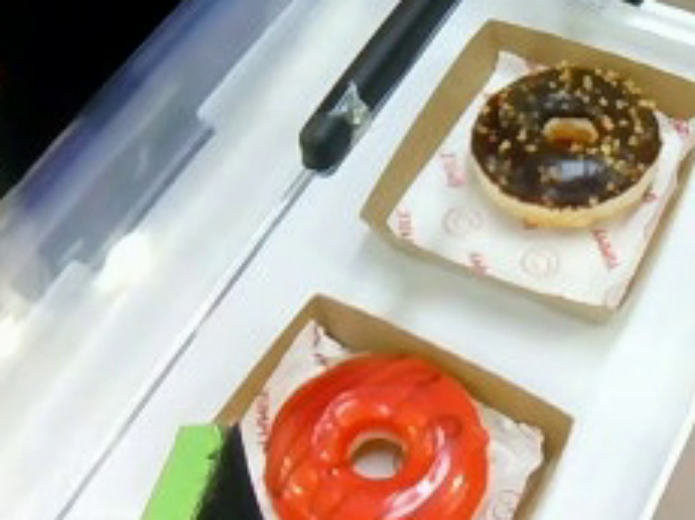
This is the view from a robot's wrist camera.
Operator: Checking: how far is the small brown cardboard tray located at (x=361, y=331) from the chocolate donut located at (x=569, y=134)?
Robot: 0.145 m.
Operator: I'm wondering whether the chocolate donut located at (x=569, y=134) is less wide than 0.07 m. Write 1 for yes and 0 for no.
Robot: 0
